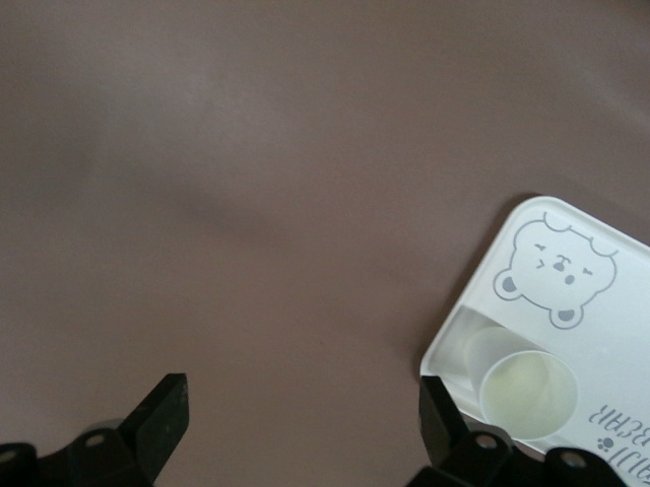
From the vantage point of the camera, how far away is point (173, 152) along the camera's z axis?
378mm

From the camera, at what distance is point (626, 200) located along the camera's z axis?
0.356 meters

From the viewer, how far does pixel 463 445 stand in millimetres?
105

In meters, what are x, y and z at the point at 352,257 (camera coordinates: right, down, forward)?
(0.024, 0.009, 0.382)

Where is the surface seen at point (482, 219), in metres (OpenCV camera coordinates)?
(0.145, -0.027, 0.368)

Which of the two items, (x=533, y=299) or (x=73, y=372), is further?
(x=73, y=372)

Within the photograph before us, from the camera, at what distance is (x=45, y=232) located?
1.310ft

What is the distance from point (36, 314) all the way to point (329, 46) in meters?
0.405

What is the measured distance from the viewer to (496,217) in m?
0.367

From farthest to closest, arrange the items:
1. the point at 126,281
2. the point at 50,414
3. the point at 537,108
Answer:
the point at 50,414, the point at 126,281, the point at 537,108

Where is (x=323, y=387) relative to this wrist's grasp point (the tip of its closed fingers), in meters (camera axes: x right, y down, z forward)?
(0.005, 0.081, 0.240)

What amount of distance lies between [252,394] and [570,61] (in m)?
0.436

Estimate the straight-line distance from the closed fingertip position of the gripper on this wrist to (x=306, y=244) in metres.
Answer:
0.228

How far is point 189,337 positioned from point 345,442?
0.648ft

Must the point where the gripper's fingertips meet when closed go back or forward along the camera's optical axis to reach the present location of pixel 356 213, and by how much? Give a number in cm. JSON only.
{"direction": "forward", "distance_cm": 21.1}

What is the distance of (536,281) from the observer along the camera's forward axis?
0.370m

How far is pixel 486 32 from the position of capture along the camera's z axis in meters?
0.343

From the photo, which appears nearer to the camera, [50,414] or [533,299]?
[533,299]

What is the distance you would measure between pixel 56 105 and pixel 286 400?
37.2 centimetres

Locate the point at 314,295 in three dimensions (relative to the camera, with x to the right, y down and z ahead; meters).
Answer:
(-0.014, 0.047, 0.390)

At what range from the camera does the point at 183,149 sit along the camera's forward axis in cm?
37.7

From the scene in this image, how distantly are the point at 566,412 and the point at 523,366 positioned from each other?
5.9cm

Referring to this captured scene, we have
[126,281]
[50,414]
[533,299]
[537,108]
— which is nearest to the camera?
[537,108]

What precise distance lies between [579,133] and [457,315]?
19.8cm

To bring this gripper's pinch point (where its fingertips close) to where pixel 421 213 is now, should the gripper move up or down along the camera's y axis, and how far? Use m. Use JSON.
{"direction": "up", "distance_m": 0.095}

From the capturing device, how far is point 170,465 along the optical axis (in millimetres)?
430

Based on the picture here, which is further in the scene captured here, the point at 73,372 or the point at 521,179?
the point at 73,372
